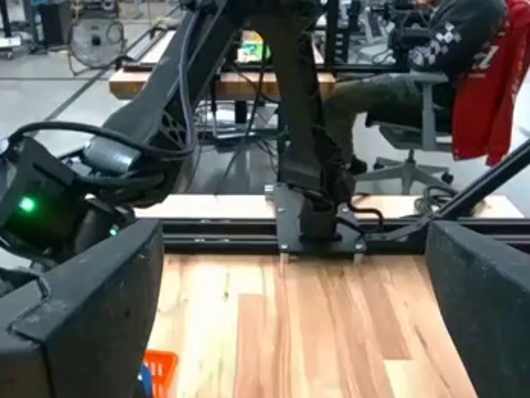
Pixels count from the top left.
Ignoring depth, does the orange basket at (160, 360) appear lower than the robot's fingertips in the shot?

Yes.

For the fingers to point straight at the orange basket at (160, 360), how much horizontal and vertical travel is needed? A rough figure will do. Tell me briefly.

Shift it 10 cm to the left and 29 cm down.

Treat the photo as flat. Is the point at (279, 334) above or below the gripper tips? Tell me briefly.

In the photo, the point at (279, 334) is below the gripper tips.

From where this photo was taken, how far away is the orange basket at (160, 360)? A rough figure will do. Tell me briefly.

Close to 48 cm.

